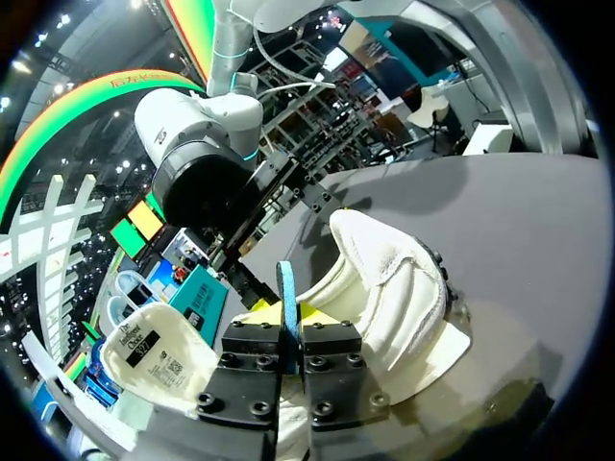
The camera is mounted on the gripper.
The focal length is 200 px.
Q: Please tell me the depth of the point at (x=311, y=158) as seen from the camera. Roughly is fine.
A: It's roughly 2.3 metres from the lens.
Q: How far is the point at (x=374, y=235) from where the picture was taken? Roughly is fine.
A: Depth: 0.1 metres.
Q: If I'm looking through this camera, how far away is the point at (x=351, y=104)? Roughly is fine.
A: Roughly 2.2 metres.
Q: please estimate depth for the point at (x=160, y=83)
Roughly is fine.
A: Around 2.9 metres.
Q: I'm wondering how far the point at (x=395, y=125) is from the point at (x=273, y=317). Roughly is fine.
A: The distance is about 3.4 metres.
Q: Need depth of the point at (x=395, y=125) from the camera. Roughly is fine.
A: It's roughly 2.7 metres from the lens.
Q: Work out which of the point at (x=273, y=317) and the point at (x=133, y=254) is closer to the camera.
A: That's the point at (x=273, y=317).
